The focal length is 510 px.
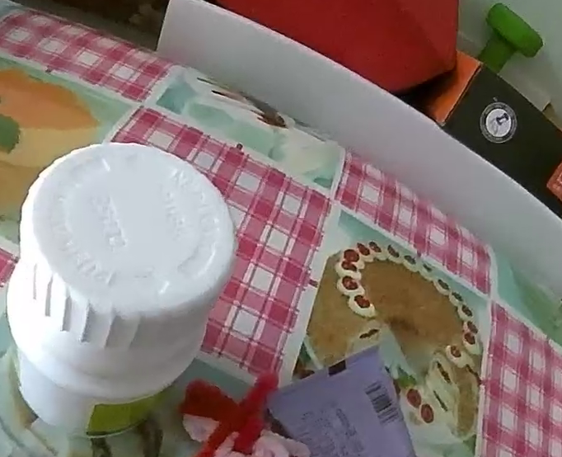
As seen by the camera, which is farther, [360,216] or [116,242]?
[360,216]

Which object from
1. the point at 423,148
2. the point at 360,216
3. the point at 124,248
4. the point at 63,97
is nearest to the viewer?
the point at 124,248

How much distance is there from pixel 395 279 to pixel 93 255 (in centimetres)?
20.9

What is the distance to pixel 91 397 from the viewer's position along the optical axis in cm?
12.2

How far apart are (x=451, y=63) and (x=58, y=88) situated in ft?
0.872

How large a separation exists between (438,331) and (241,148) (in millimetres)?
152

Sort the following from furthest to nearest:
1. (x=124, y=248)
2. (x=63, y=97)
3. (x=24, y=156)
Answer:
(x=63, y=97) → (x=24, y=156) → (x=124, y=248)

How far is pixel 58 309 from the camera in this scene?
0.099 metres

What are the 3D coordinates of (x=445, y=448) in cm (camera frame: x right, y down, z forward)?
(8.8, 10.4, 23.0)

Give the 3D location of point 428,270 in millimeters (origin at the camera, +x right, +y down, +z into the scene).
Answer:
(90, 22, 297)

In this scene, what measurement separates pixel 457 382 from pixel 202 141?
0.194 metres

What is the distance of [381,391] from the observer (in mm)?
209

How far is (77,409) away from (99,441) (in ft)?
0.146

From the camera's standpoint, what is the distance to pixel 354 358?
0.718ft

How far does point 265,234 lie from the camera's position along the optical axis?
260mm

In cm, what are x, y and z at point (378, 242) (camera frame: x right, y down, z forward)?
(5.7, 0.7, 29.1)

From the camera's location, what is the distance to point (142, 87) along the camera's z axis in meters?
0.292

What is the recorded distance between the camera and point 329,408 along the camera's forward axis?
198 mm

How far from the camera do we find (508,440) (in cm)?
25.3

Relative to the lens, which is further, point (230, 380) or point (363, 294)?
point (363, 294)

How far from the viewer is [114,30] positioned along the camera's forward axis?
18.80 inches

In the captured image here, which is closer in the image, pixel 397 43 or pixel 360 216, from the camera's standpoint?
pixel 360 216

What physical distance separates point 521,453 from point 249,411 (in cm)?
18.1
